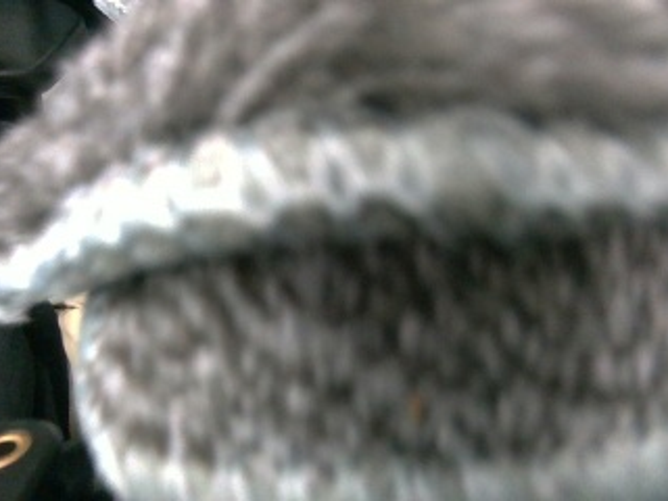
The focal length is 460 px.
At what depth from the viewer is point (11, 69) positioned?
0.28 metres

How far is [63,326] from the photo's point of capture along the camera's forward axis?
31.5cm

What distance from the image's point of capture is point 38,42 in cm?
29.6

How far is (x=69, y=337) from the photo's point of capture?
31.0cm

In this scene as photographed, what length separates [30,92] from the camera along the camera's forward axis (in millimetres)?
294

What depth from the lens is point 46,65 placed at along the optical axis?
0.29 metres

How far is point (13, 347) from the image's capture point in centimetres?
26.5
